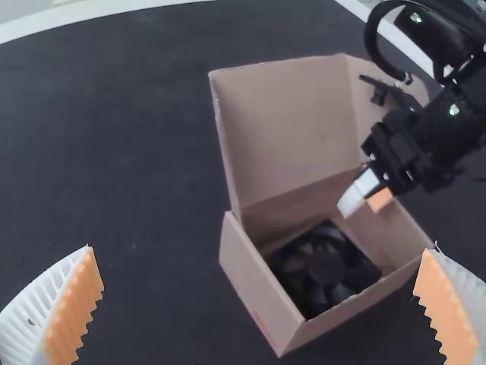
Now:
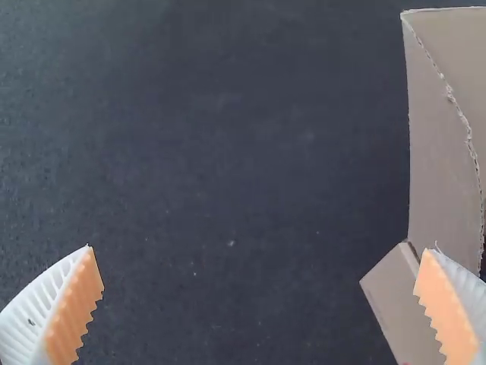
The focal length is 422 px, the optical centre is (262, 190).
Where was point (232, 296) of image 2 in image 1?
[135, 278]
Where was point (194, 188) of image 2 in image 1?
[109, 214]
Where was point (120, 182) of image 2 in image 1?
[61, 212]
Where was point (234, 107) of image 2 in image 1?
[135, 165]
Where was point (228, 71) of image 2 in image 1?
[131, 142]
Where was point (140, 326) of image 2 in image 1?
hidden
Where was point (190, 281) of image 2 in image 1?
[107, 270]
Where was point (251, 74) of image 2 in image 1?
[147, 143]
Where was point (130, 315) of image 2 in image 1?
hidden
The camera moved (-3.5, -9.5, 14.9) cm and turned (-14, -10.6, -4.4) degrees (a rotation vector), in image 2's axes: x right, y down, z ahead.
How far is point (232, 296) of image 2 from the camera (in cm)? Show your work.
Same point in image 1: (135, 278)
Lens distortion: too large to triangulate
Depth: about 29.0 cm
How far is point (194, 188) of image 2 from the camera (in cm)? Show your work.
Same point in image 1: (109, 214)
Lens distortion: too large to triangulate
Depth: about 32.8 cm
